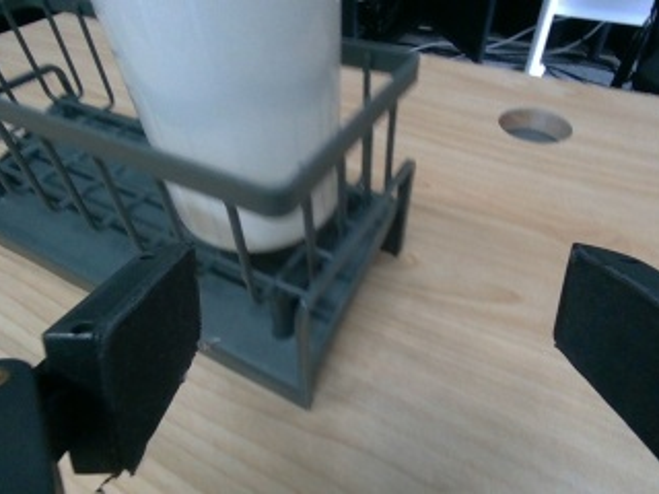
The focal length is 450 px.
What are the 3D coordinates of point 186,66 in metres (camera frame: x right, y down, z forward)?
(-0.035, -0.045, 0.110)

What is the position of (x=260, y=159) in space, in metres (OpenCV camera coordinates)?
(-0.020, -0.026, 0.131)

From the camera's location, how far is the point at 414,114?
33.3cm

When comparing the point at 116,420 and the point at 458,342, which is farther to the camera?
the point at 458,342

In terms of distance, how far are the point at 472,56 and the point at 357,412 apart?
1675 millimetres

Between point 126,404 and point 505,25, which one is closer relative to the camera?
point 126,404

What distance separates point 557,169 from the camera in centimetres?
27.8

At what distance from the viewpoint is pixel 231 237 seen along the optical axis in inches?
6.34

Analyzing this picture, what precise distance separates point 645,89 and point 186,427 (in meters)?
0.893

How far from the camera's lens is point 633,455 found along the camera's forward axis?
0.510ft

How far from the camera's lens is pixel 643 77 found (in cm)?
75.1

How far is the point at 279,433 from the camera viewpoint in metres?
0.166

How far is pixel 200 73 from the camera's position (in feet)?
0.365

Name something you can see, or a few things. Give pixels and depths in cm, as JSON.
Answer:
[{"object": "cup", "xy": [227, 101], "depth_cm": 11.7}]

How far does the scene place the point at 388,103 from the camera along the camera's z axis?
142mm

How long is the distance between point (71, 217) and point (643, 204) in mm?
311

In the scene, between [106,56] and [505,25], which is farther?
[505,25]

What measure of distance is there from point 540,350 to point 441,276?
5.5 cm
